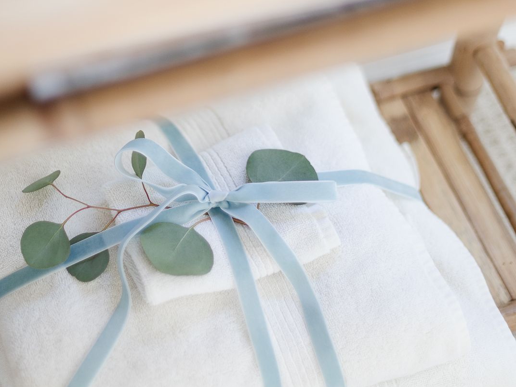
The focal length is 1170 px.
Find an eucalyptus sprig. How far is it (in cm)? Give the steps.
Pixel: (153, 237)
Endpoints: (23, 255), (317, 177)
Apparent span = √((317 - 23)² + (255 - 177)²) = 304 px
True span ≈ 19.4 cm
Depth = focal length · true span / apparent span = 1170 · 19.4 / 304 = 74.7 cm
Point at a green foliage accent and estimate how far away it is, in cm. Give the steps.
Pixel: (176, 249)
Endpoints: (140, 234), (212, 265)
Apparent span = √((212 - 140)² + (265 - 234)²) = 78 px
True span ≈ 4.9 cm
Depth = focal length · true span / apparent span = 1170 · 4.9 / 78 = 73.5 cm
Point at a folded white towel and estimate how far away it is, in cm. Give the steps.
Pixel: (227, 177)
Endpoints: (127, 260), (321, 205)
Apparent span = √((321 - 127)² + (260 - 205)²) = 202 px
True span ≈ 13.3 cm
Depth = focal length · true span / apparent span = 1170 · 13.3 / 202 = 77.0 cm
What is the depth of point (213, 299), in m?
0.76
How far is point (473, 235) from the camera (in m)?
0.98
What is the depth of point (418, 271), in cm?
78.9
